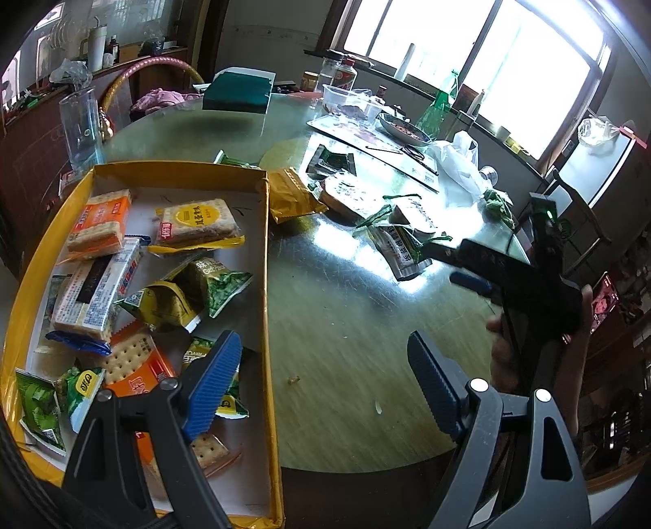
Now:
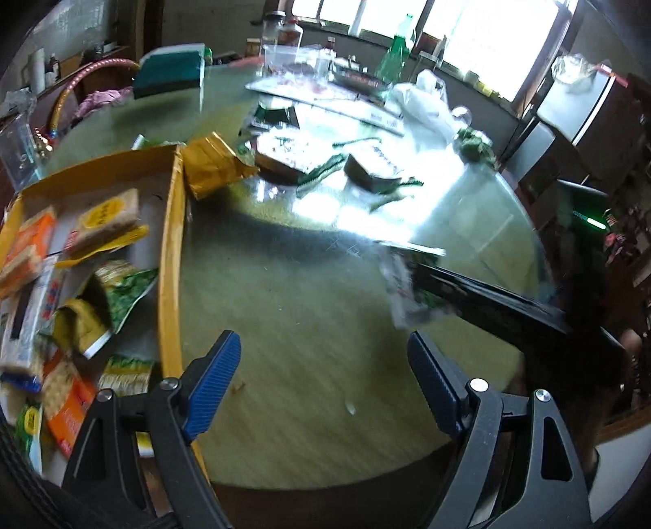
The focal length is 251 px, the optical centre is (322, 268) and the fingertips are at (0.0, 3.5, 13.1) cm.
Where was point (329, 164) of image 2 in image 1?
[380, 213]
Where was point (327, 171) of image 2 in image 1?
[378, 219]
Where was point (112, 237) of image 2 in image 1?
[212, 238]
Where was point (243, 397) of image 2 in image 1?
[296, 390]
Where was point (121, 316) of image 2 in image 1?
[217, 305]
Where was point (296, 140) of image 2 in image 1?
[356, 187]
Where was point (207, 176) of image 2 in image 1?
[286, 205]
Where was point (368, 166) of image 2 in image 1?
[411, 219]
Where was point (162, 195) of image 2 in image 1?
[242, 211]
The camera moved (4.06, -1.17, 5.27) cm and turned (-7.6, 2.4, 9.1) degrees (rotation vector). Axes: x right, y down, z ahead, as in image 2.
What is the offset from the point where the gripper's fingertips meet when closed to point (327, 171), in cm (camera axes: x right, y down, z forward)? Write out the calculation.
Match in image 1: (378, 219)
Lens distortion: small
Without the rotation = (378, 219) rotated by (7.6, -2.4, -9.1) degrees = (358, 176)
Shift in x = 358 − 327 = 31 px
Pixels from centre = 358 − 322 = 36 px
Depth = (focal length × move right − pixels from centre × move ahead) / shift = (251 × 4.06 − 36 × 5.27) / 31 = (1019.06 − 189.72) / 31 = 829.34 / 31 = 26.8 cm
Right of the camera ≈ 0.5 cm
Down from the camera ≈ -10.9 cm
From the fingertips = (right, down, depth) − fingertips = (0.5, -10.9, 26.8) − (0.0, 3.5, 13.1) = (0.5, -14.4, 13.7) cm
If I closed now, would that point be between the fingertips? no
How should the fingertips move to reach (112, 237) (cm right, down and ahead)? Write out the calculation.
Match in image 1: (212, 238)
Lens distortion: too large to triangulate
Estimated depth ≈ 12.4 cm
Right of the camera ≈ -14.2 cm
Down from the camera ≈ -2.1 cm
From the fingertips = (right, down, depth) − fingertips = (-14.2, -2.1, 12.4) − (0.0, 3.5, 13.1) = (-14.2, -5.6, -0.7) cm
If I closed now, would that point be between the fingertips? no
